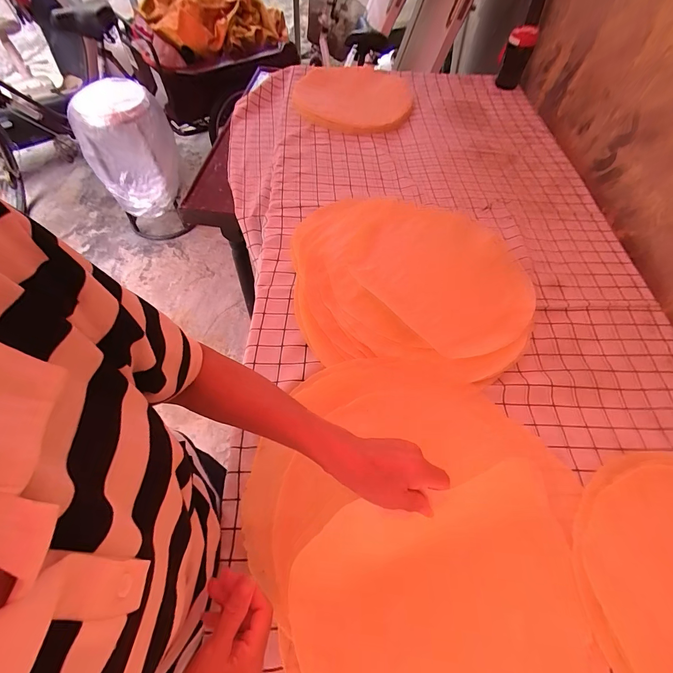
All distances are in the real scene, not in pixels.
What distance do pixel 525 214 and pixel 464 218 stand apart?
6.11 inches

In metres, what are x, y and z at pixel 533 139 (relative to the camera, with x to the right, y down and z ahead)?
(0.557, -0.557, 0.938)

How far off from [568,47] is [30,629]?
1.614m

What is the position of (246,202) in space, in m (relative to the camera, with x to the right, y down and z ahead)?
(-0.223, -0.333, 0.825)

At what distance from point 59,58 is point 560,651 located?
2.890m

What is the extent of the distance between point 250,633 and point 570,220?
956mm

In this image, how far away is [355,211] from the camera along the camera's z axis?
76.2 cm

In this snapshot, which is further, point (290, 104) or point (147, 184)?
point (147, 184)

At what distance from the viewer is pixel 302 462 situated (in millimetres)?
456

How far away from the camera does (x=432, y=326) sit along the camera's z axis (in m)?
0.593

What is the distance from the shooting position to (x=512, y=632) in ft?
1.231

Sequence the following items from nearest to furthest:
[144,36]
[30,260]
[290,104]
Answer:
[30,260]
[290,104]
[144,36]

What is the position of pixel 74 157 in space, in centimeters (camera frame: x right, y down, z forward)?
(-129.4, -88.1, 163.5)

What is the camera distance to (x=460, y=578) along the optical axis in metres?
0.397

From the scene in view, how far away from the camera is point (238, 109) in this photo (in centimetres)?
103.2

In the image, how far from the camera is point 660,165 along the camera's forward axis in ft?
2.476

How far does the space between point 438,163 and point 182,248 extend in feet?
4.618

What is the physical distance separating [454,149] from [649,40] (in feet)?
1.613

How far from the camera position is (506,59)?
101.8 cm

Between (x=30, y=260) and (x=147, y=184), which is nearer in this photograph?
(x=30, y=260)

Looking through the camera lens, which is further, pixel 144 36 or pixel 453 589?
pixel 144 36

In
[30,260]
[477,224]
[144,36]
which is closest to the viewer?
[30,260]

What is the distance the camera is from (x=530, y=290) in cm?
64.5
